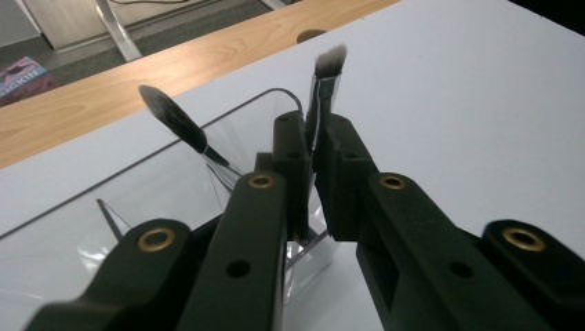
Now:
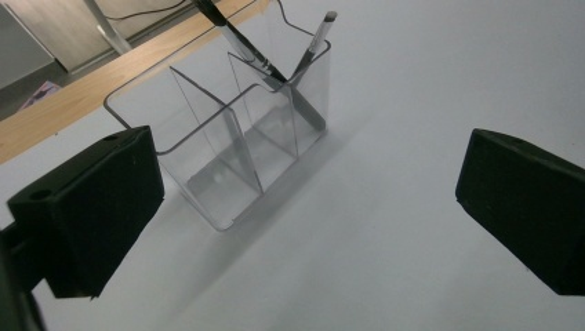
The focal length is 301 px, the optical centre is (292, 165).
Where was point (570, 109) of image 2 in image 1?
out of view
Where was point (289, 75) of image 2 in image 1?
hidden
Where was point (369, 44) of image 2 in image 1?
[397, 132]
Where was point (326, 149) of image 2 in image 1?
[326, 290]
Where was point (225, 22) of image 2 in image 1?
[204, 149]
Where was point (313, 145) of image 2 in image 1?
[310, 280]
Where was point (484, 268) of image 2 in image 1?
out of view
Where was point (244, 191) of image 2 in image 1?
out of view
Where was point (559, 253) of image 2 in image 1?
on the gripper
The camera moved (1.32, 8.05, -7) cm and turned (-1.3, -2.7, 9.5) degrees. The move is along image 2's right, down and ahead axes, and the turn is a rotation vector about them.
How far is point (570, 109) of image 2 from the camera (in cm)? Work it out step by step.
Same point in image 1: out of view, so can't triangulate
Estimated depth ~ 25.1 cm
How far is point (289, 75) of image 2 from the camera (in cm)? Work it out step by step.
Same point in image 1: hidden, so can't triangulate
Estimated depth ~ 23.6 cm
